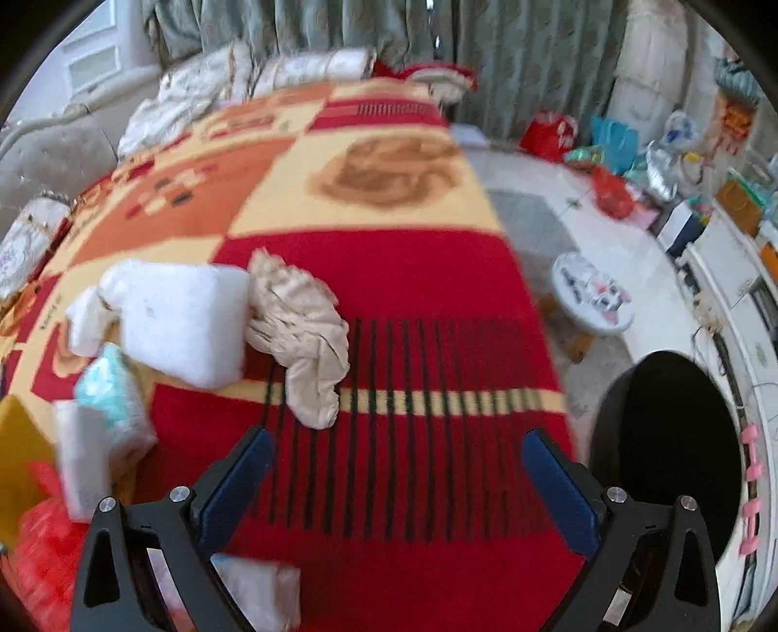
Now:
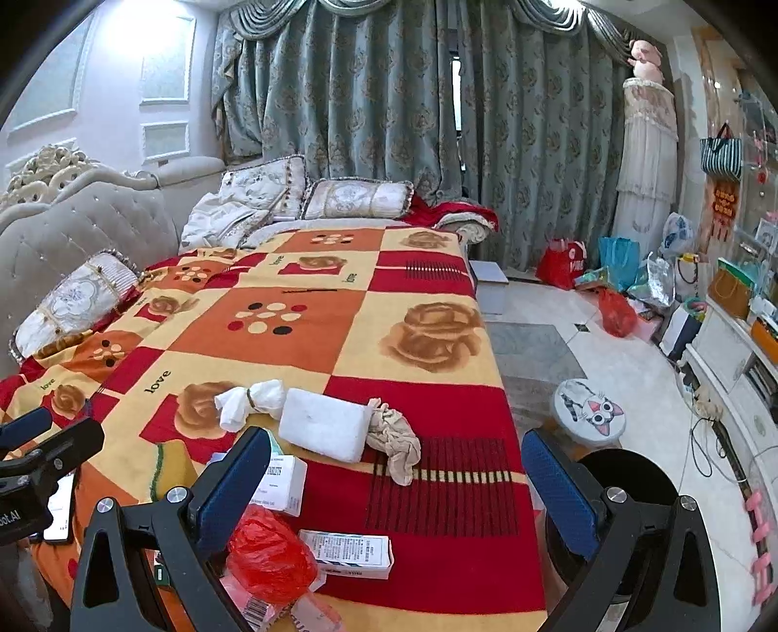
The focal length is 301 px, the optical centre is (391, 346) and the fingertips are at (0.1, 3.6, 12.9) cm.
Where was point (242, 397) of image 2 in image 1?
[91, 300]
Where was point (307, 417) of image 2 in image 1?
[148, 311]
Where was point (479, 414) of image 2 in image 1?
[469, 277]
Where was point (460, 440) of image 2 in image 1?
[436, 324]
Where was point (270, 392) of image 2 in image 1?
[121, 280]
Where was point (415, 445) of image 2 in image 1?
[333, 340]
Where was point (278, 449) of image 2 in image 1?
[116, 376]
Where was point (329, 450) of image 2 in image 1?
[177, 367]
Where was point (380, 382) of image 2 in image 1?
[296, 234]
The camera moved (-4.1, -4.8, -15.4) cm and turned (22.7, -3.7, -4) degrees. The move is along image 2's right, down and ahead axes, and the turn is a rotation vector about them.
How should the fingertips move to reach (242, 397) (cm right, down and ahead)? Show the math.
Match in image 1: (91, 300)
Lens distortion: too large to triangulate
Depth: about 30.5 cm
Right of the camera: about -16.7 cm
Down from the camera: about 5.8 cm
Offset = (right, down, depth) - fingertips = (-16.7, 5.8, 30.5) - (0.1, 3.6, 12.9) = (-16.8, 2.2, 17.6) cm
If I closed now, would that point be between the fingertips? no
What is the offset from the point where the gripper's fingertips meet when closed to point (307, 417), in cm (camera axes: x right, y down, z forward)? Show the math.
Match in image 1: (148, 311)
Lens distortion: too large to triangulate
Depth: about 28.4 cm
Right of the camera: about -8.3 cm
Down from the camera: about 7.1 cm
Offset = (right, down, depth) - fingertips = (-8.3, 7.1, 28.4) - (0.1, 3.6, 12.9) = (-8.4, 3.5, 15.5) cm
If I closed now, would that point be between the fingertips? no
